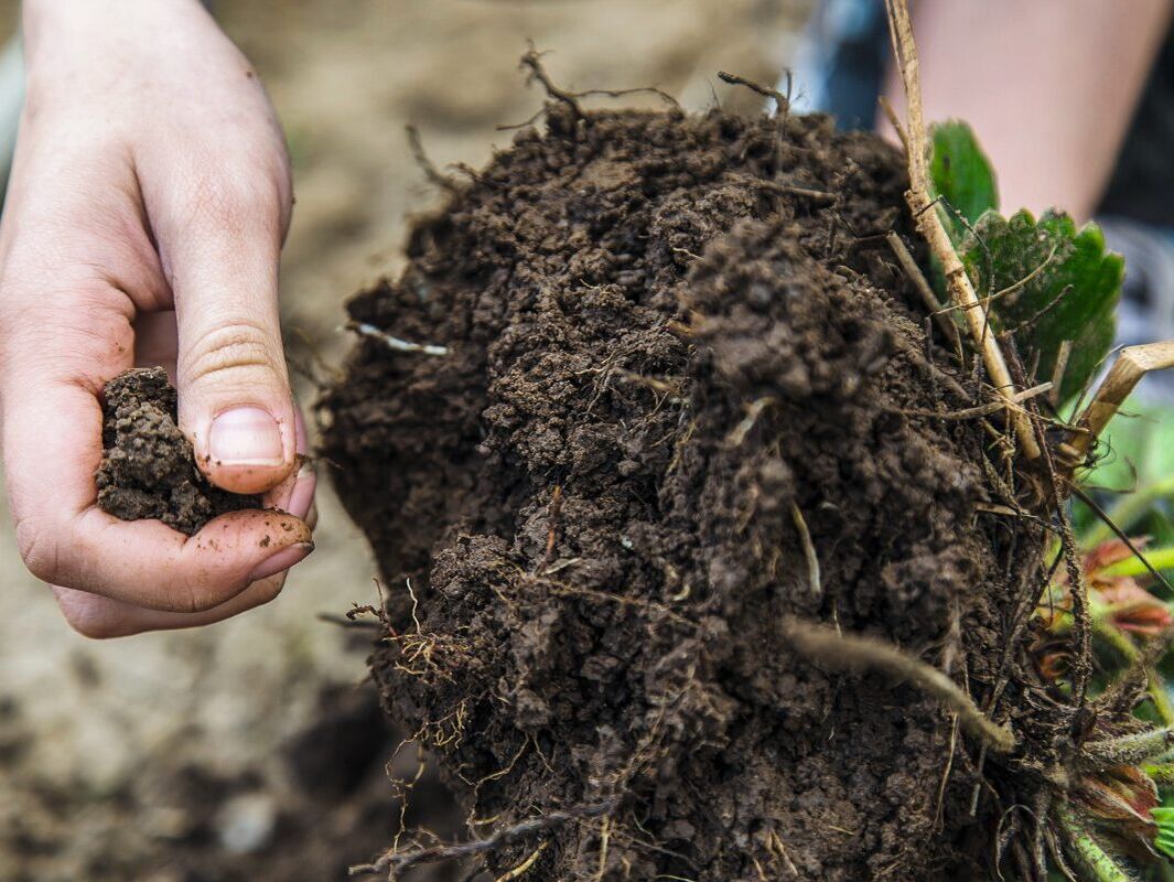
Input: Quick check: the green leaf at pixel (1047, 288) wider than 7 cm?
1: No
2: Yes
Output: 1
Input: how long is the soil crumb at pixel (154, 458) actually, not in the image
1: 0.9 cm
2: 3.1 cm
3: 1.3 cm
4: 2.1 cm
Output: 2
